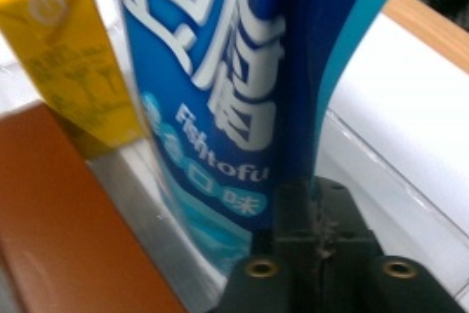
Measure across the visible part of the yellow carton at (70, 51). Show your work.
Actual size: about 4.1 cm
Endpoints: (31, 77), (104, 30)
Size in pixels = sqrt((104 - 31)^2 + (77 - 30)^2) = 87 px
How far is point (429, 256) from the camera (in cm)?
22.4
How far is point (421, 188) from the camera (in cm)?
24.9
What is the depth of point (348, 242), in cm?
7.7
